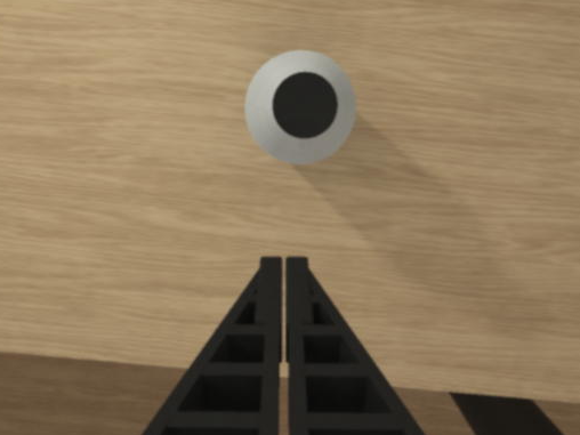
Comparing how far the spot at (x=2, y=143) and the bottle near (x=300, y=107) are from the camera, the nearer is the bottle near (x=300, y=107).
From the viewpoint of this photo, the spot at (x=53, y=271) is 37 centimeters away.
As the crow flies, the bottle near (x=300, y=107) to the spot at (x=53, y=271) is 29 centimeters.
